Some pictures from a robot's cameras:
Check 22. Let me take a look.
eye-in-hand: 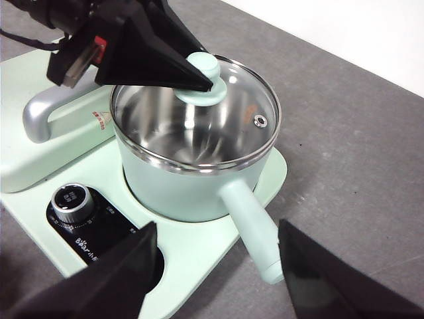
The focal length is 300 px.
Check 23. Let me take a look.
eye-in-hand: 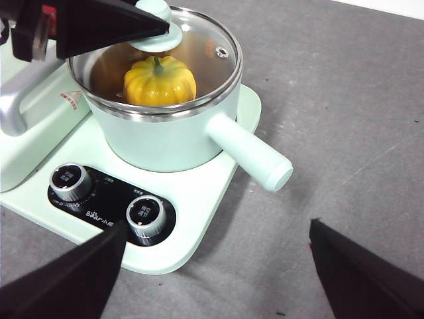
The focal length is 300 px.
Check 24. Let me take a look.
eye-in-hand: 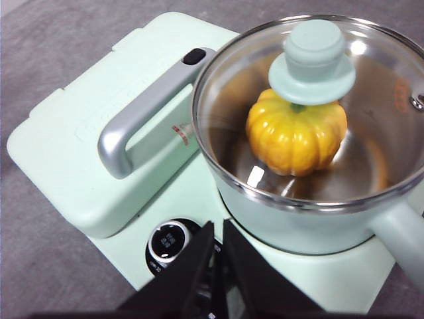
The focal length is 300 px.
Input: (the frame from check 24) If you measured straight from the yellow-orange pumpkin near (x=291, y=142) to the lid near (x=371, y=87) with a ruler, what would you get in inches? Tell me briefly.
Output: The distance is about 2.6 inches.
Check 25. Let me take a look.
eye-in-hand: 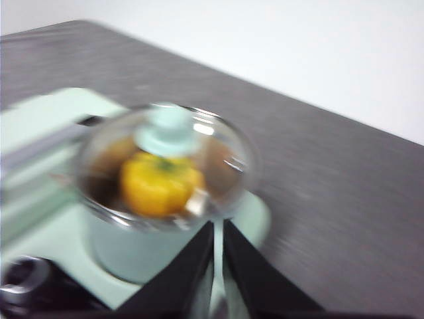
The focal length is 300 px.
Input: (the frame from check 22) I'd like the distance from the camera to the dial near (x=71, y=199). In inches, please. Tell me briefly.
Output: It's about 10.8 inches away.
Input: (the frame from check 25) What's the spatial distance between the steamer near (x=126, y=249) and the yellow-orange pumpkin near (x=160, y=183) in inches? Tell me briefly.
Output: Around 3.1 inches.
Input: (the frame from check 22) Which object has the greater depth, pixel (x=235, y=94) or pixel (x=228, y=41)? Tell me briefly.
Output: Pixel (x=228, y=41), I'd say.
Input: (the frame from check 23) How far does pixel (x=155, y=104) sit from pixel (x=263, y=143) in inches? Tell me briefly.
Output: roughly 5.1 inches
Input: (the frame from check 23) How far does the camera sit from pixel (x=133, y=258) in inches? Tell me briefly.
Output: Looks like 10.3 inches.
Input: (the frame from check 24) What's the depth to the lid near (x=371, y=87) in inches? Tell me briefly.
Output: 8.2 inches or so.
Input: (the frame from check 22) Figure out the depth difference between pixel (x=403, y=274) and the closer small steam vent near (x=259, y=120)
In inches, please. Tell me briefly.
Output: 3.3 inches more distance.
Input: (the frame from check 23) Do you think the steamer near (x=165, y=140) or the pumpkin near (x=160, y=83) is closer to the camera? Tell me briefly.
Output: That would be the steamer.
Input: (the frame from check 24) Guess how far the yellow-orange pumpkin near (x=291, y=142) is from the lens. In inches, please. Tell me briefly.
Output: Looks like 9.0 inches.
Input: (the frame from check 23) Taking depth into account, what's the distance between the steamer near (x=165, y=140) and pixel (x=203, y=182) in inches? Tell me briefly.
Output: ~2.6 inches
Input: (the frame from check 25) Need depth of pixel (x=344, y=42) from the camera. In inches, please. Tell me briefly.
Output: About 22.9 inches from the camera.
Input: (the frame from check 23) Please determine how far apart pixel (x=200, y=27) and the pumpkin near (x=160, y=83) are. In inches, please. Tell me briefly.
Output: My estimate is 2.8 inches.
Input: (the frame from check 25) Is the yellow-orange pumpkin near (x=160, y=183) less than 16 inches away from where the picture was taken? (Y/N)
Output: Y
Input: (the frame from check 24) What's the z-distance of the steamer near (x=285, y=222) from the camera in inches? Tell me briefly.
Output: Around 7.1 inches.
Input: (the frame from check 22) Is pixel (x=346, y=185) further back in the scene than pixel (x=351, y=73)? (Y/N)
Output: N
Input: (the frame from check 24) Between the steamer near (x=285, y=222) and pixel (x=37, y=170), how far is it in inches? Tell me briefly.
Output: Straight line: 8.9 inches.
